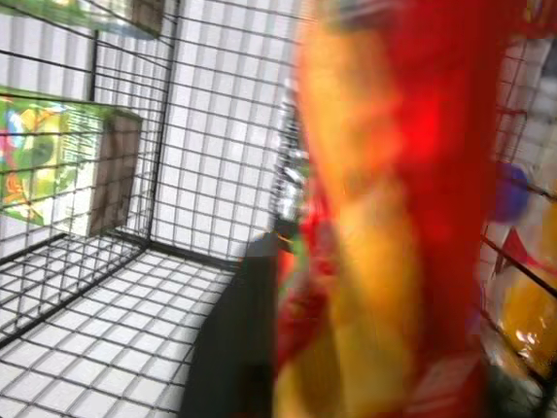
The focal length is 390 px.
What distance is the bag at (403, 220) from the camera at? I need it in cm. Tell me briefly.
The bag at (403, 220) is at a depth of 7.8cm.

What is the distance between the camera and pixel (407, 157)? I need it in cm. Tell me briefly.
The distance between the lens and pixel (407, 157) is 7.7cm.

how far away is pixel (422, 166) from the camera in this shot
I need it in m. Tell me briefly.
In camera coordinates, pixel (422, 166) has a depth of 0.077m.

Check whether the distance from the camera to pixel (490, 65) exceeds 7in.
no

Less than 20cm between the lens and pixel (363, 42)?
yes

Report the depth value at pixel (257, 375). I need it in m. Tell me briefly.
The range from the camera to pixel (257, 375) is 0.064m.

